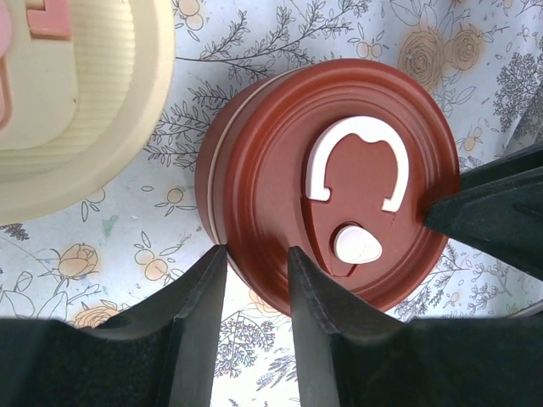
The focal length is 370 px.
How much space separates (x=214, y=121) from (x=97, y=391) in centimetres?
15.0

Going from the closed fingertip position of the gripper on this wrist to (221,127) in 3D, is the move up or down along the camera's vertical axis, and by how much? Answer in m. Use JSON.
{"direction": "up", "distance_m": 0.054}

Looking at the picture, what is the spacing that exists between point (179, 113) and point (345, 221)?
0.098 metres

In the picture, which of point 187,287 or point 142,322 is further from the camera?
point 187,287

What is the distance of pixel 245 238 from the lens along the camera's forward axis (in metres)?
0.140

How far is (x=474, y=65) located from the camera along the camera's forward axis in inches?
10.26

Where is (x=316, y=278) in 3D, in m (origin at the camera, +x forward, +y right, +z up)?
(0.105, 0.013, -0.022)

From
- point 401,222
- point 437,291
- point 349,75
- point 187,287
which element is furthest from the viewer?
point 437,291

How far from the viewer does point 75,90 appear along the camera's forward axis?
10.8 cm

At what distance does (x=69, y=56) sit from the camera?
10.6cm

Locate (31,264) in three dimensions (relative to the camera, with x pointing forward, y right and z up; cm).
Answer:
(17.0, -11.5, -2.9)

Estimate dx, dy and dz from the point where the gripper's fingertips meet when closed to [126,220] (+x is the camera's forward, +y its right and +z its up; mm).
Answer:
(35, -68, 11)

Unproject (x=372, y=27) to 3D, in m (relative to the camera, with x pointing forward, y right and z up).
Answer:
(0.219, 0.061, 0.105)

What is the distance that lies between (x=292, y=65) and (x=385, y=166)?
0.085 meters

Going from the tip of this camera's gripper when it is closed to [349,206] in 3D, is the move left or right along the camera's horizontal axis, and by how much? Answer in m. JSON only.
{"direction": "right", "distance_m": 0.038}

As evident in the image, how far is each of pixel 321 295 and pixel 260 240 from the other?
0.179 ft

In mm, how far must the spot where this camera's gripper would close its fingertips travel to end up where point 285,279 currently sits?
16

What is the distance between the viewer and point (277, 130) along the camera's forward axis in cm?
14.0

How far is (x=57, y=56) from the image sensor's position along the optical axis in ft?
0.343

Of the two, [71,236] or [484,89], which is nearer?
[71,236]

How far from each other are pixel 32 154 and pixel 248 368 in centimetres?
18.7

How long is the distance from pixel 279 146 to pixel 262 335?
143 mm

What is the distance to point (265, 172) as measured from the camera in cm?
14.2

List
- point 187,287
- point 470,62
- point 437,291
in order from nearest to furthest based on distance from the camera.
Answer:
1. point 187,287
2. point 470,62
3. point 437,291

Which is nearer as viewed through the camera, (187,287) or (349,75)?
(187,287)

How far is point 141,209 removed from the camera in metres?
0.186

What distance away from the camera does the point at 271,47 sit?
0.644ft
